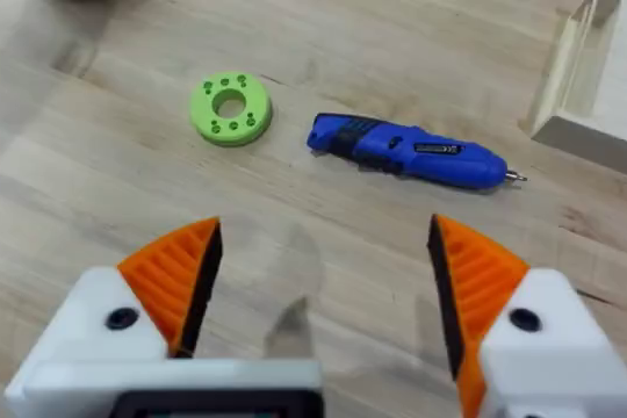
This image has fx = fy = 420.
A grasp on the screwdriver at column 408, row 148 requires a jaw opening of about 51 millimeters.
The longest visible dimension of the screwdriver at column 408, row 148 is 223 millimeters.
